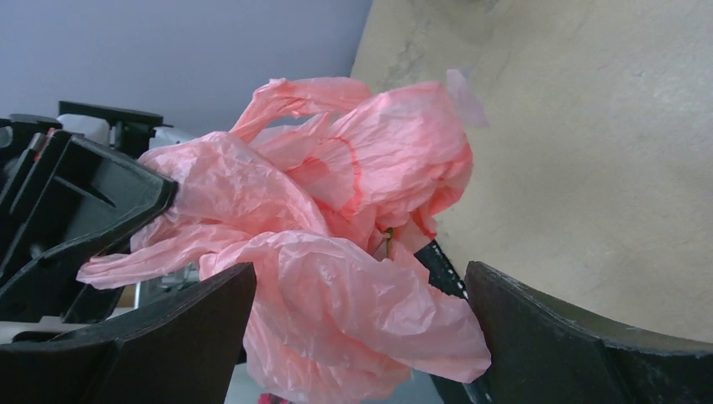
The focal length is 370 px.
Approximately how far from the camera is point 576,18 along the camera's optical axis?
0.29 m

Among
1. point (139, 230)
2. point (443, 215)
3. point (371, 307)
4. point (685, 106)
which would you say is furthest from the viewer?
point (443, 215)

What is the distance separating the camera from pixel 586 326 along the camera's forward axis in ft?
0.26

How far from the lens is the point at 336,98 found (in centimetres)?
17.9

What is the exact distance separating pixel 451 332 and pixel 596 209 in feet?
0.70

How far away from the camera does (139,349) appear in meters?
0.07

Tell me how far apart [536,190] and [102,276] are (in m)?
0.32

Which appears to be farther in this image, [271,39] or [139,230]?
[271,39]

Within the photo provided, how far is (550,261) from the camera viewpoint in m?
0.30

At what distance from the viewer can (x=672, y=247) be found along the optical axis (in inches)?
8.90

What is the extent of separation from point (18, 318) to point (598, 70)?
0.40 meters

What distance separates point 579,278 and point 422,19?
1.289 ft

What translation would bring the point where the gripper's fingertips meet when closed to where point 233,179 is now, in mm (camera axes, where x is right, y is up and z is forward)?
(-56, 38, 15)

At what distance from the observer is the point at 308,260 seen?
0.422 feet

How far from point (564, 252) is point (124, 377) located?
304mm

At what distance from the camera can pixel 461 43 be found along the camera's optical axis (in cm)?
42.2

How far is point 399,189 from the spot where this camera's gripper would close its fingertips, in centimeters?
4.0

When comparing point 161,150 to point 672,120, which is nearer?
point 161,150

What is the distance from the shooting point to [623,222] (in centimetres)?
25.3

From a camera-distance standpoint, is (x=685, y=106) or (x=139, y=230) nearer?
(x=139, y=230)

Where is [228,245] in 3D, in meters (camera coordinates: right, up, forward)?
(-0.059, -0.017, 0.159)

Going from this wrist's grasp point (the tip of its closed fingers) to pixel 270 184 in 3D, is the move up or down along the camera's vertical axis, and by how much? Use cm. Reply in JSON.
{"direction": "up", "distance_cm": 3.6}

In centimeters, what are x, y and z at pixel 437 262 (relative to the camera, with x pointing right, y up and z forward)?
(8.8, -6.5, 43.0)

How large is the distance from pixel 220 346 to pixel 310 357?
0.122 ft

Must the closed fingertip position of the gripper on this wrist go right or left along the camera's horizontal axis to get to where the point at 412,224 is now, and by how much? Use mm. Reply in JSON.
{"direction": "right", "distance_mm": 26}

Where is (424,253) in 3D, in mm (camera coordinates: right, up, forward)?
(76, -58, 455)

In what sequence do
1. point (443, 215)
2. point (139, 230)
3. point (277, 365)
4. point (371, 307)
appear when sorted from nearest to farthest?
point (371, 307) → point (277, 365) → point (139, 230) → point (443, 215)
